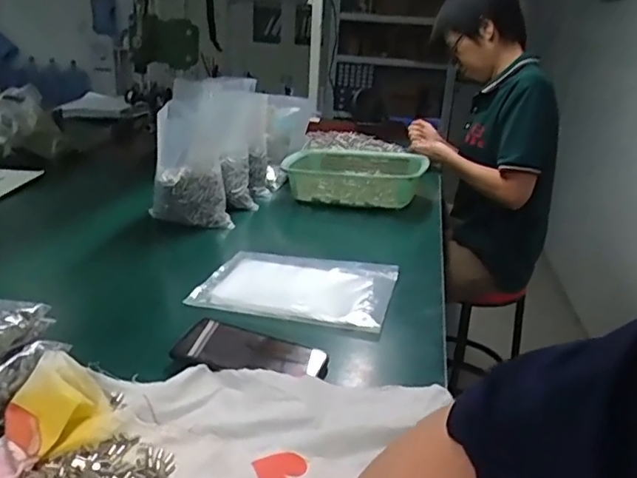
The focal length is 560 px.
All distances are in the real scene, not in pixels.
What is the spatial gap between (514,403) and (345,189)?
832mm

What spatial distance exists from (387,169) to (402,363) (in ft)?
2.171

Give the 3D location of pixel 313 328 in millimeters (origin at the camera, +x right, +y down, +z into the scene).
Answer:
(-6, 113, 704)

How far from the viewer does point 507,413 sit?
32.6 centimetres

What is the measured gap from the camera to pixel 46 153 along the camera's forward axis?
1361mm

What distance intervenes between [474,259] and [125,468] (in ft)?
3.778

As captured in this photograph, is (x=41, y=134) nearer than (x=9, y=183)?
No

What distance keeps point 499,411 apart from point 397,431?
0.202 metres

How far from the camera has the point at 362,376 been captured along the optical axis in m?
0.607

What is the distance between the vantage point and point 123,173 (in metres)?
1.904

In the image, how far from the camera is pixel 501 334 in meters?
1.622

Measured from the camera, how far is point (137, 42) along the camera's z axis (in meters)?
1.631

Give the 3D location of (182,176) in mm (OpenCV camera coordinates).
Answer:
(-240, -110, 989)

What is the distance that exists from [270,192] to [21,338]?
2.540 ft

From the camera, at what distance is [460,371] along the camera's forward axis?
1793 mm

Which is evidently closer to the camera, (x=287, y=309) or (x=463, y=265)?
(x=287, y=309)

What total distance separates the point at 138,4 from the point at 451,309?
119.7cm

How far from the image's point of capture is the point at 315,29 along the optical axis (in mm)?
1997

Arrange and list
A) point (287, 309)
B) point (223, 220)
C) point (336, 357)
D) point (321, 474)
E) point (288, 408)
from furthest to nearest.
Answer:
point (223, 220) → point (287, 309) → point (336, 357) → point (288, 408) → point (321, 474)

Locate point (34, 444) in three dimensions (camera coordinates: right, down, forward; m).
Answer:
(-0.237, 0.171, 0.468)

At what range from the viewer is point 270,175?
1.304m

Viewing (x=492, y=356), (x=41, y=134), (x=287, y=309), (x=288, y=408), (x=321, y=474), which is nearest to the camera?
(x=321, y=474)

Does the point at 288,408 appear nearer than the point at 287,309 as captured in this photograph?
Yes
